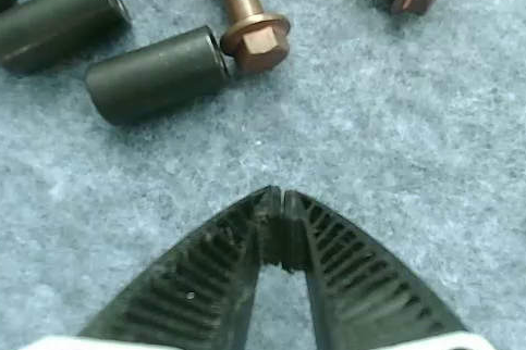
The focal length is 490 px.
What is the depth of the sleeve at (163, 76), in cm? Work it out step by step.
Physical size ≈ 3.5 cm
Endpoints: (92, 101), (221, 56)
Size in pixels = √((221 - 92)² + (101 - 56)²) = 137 px
Depth = focal length · physical size / size in pixels = 490 · 3.5 / 137 = 12.5 cm
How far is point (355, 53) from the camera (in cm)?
14.6
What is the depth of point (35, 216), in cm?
13.6
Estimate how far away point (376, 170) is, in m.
0.14
